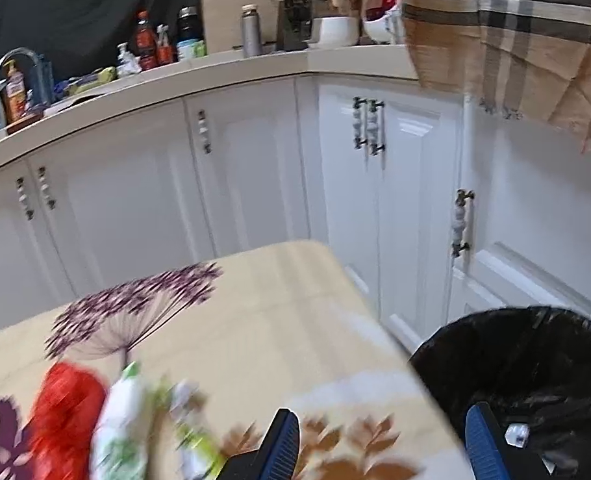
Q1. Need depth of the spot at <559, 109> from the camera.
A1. 320 millimetres

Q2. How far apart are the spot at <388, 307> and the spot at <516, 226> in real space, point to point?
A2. 521 millimetres

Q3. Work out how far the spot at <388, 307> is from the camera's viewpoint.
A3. 974 millimetres

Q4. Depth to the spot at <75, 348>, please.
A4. 283 millimetres

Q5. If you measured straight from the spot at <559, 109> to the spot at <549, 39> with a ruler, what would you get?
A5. 79 millimetres

